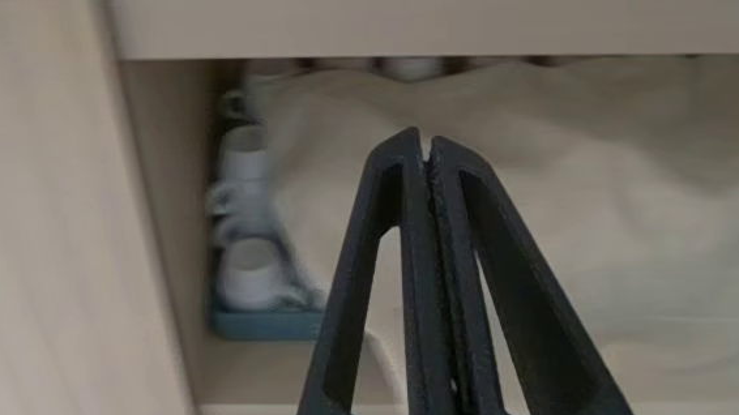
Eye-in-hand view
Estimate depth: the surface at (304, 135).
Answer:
about 85 cm
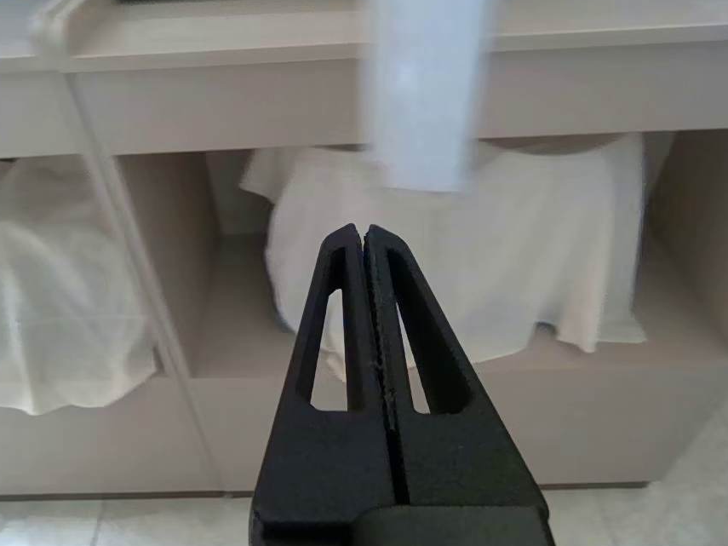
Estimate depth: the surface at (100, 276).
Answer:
about 79 cm
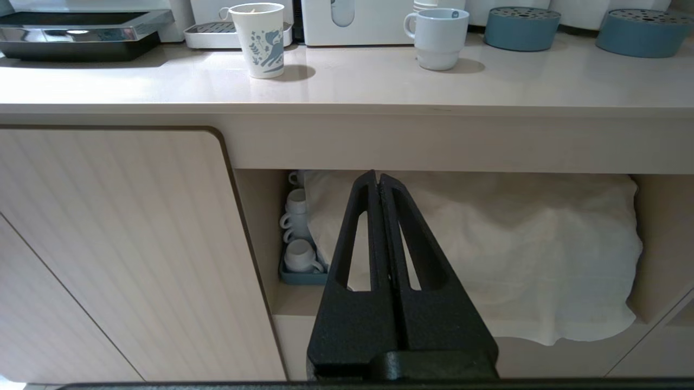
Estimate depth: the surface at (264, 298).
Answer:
about 71 cm
